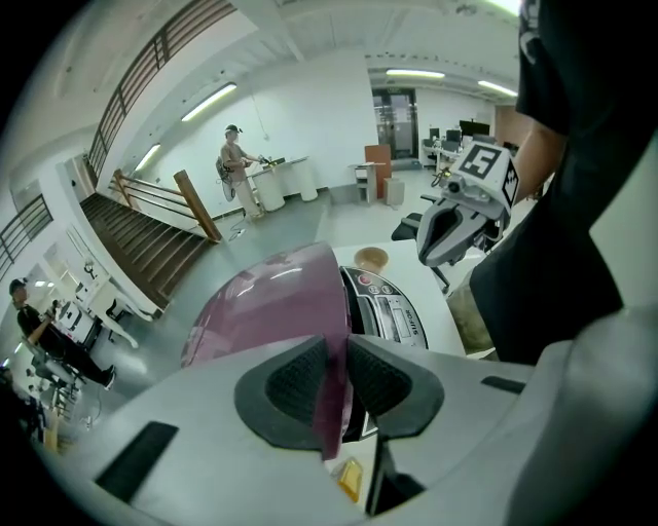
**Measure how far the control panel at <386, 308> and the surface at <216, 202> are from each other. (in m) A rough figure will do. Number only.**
4.28

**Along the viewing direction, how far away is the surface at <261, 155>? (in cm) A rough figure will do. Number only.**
240

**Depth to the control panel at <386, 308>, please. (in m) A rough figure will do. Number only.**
0.18

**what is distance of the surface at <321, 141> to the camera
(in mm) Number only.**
2316

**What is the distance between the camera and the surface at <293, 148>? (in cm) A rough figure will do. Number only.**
239

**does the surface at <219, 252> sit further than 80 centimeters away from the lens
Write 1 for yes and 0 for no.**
1

